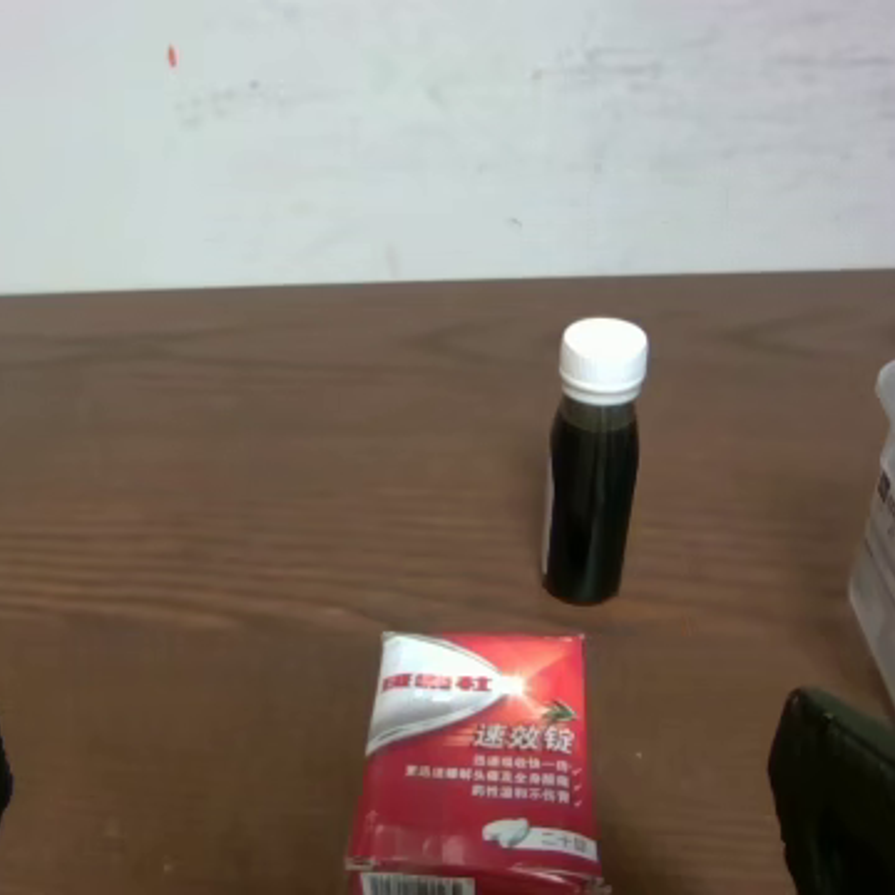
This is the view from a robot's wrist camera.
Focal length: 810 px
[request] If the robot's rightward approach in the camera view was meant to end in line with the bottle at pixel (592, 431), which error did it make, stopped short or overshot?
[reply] stopped short
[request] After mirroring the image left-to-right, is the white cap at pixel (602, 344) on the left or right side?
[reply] left
